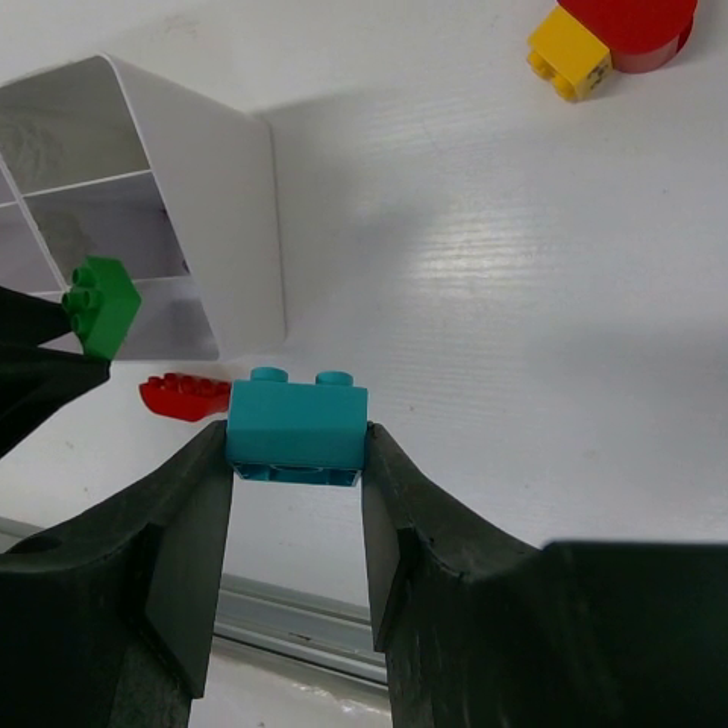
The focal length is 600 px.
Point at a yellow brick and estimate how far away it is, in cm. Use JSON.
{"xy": [567, 56], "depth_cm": 25.9}
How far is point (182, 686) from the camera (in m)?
0.094
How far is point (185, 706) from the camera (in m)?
0.096
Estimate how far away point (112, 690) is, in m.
0.069
